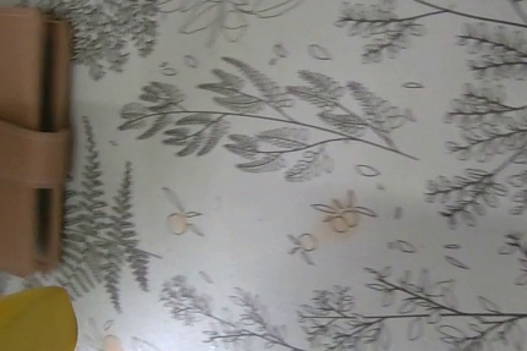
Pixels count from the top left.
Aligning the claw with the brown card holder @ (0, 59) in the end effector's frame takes 12 cm left and 2 cm up.
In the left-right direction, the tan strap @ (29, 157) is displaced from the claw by 10 cm left.
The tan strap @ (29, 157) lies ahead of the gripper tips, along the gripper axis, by 9 cm.
